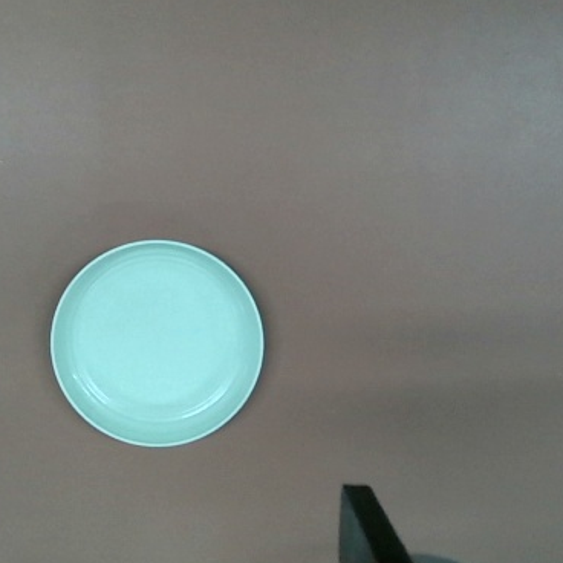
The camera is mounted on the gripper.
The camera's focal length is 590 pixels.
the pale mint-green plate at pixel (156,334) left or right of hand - Left.
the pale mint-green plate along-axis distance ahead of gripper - 0.406m.
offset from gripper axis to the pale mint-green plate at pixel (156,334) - 0.037m left and 0.037m down.
